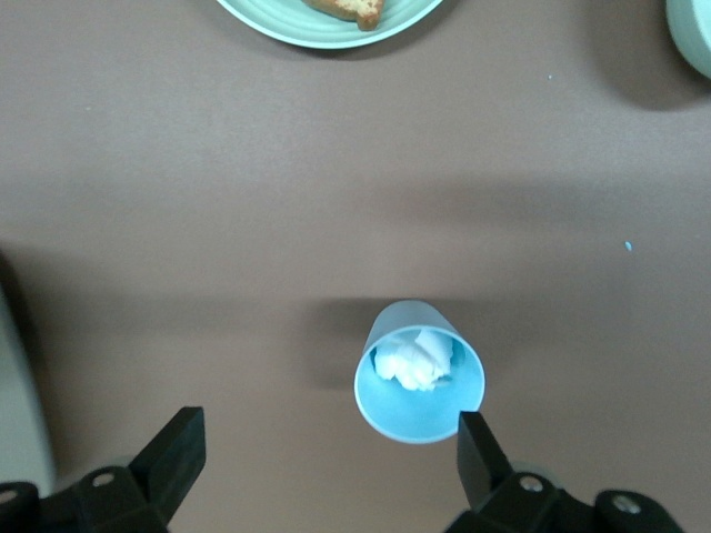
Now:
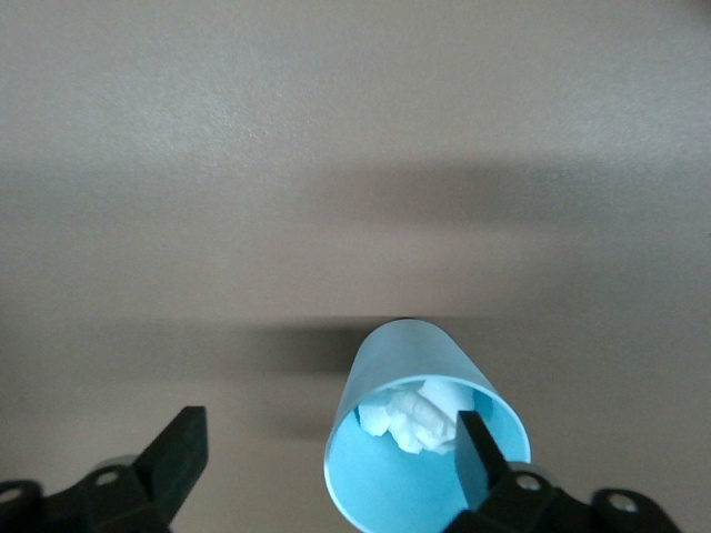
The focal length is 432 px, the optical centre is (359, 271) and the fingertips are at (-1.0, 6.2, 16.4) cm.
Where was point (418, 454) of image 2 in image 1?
[415, 391]
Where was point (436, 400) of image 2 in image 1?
[427, 347]
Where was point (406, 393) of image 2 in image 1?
[406, 346]
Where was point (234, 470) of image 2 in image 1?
[280, 411]
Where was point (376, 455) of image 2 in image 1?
[387, 391]
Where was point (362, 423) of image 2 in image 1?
[377, 370]
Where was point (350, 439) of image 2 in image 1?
[369, 382]
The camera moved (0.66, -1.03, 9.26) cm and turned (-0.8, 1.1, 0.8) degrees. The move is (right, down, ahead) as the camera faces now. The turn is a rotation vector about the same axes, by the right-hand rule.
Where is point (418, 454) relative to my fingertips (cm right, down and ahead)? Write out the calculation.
Match in image 1: (415, 391)
Lens distortion: small
With the camera's turn undone = (415, 391) rotated by (0.8, -1.1, -0.8) degrees = (408, 384)
Shift in y = 384 - 454 = -70 px
Pixels from centre = 384 - 271 = 113 px
Depth = (focal length * move down - pixels from centre * move ahead) / shift = (432 * (-1.03) - 113 * 9.26) / (-70) = (-444.96 - 1046.38) / (-70) = -1491.34 / (-70) = 21.3 cm
Right of the camera ≈ 3.0 cm
Down from the camera ≈ 9.2 cm
Offset = (right, down, depth) - fingertips = (3.0, 9.2, 21.3) - (-1.0, 6.2, 16.4) = (4.0, 3.0, 4.9) cm
Between the fingers? no
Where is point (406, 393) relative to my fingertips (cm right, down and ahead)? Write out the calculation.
Match in image 1: (406, 346)
Lens distortion: small
With the camera's turn undone = (406, 346) rotated by (0.8, -1.1, -0.8) degrees = (399, 339)
Shift in y = 339 - 393 = -54 px
Pixels from centre = 339 - 271 = 68 px
Depth = (focal length * move down - pixels from centre * move ahead) / shift = (432 * (-1.03) - 68 * 9.26) / (-54) = (-444.96 - 629.68) / (-54) = -1074.64 / (-54) = 19.9 cm
Right of the camera = (x - centre x) * depth / focal length = (406 - 359) * 19.9 / 432 = 2.2 cm
Down from the camera = (y - centre y) * depth / focal length = (393 - 271) * 19.9 / 432 = 5.6 cm
Offset = (right, down, depth) - fingertips = (2.2, 5.6, 19.9) - (-1.0, 6.2, 16.4) = (3.2, -0.6, 3.5) cm
Between the fingers? no
